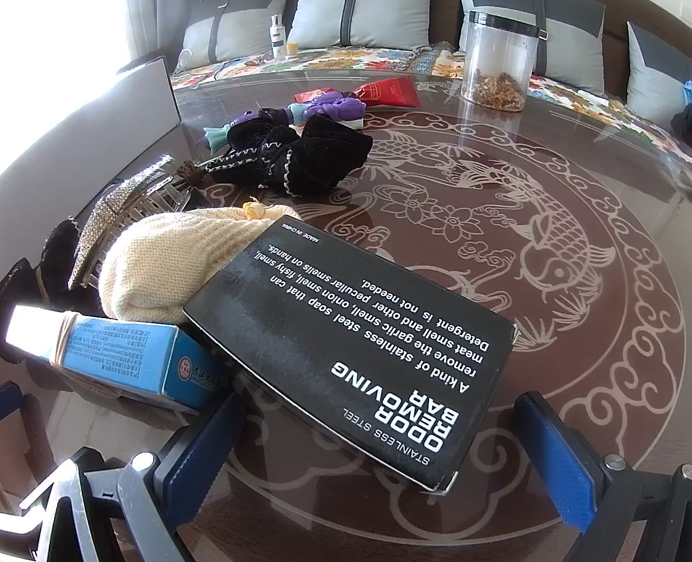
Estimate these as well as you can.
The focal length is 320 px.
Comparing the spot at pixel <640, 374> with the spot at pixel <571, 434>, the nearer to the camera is the spot at pixel <571, 434>.
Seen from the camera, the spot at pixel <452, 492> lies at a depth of 0.087 m.
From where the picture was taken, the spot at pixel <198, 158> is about 0.258 m away.
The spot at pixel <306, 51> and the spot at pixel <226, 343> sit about 1.215 m from each other.
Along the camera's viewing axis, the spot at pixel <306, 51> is 0.939 m out.
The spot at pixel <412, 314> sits 0.095 m from the camera.
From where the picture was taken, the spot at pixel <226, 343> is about 0.094 m away.
